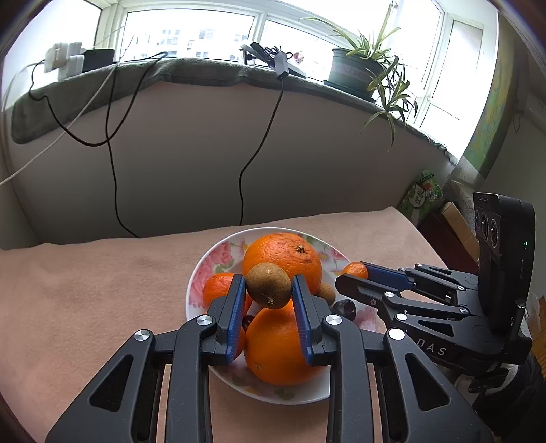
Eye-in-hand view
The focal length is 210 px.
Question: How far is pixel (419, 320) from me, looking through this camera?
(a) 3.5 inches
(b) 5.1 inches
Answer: (a) 3.5 inches

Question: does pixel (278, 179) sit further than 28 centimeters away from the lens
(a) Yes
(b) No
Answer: (a) Yes

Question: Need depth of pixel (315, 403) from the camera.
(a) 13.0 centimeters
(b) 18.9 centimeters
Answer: (a) 13.0 centimeters

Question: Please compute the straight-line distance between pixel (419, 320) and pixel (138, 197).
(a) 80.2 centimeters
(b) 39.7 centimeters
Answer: (b) 39.7 centimeters

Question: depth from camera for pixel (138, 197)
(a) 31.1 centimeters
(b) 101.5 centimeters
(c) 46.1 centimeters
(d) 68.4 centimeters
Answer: (a) 31.1 centimeters

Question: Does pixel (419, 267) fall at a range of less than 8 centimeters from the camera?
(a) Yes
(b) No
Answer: (b) No

